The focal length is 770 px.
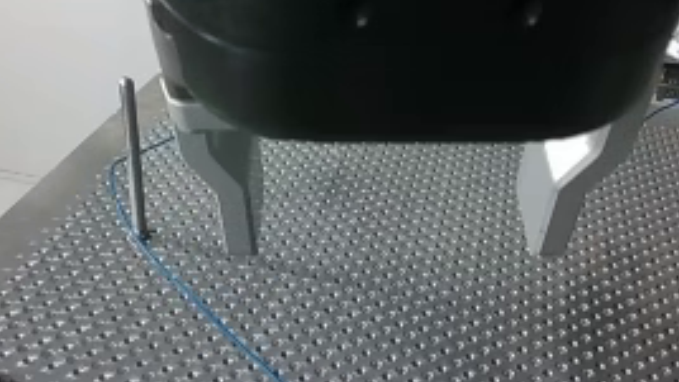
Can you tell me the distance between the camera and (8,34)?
175.7 centimetres

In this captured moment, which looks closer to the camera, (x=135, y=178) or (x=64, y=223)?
(x=135, y=178)

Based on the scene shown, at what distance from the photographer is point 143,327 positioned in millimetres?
607

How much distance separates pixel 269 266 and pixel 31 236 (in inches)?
8.58

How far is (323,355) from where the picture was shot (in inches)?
23.47

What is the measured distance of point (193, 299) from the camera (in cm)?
63.9

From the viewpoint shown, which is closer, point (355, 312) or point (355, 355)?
point (355, 355)

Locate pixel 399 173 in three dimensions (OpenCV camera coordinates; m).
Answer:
(0.065, -0.019, 0.837)

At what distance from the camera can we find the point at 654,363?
0.615 m

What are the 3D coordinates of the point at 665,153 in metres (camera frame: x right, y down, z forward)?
(0.388, -0.045, 0.921)

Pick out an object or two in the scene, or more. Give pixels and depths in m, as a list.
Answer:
- slim upright steel post (130, 158): 0.662 m

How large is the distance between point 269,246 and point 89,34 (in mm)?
1182

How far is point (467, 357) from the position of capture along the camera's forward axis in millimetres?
604

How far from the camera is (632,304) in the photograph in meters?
0.675

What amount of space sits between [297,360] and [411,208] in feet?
0.799

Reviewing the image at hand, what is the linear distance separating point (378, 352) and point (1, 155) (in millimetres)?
1639

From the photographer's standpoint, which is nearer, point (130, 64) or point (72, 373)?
point (72, 373)

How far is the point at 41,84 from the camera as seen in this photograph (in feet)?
5.955
